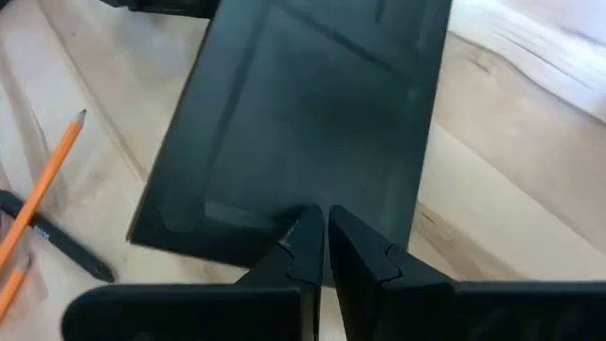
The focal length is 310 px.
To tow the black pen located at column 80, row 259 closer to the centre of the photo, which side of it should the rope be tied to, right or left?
Right
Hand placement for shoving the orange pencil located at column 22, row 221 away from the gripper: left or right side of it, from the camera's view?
Right
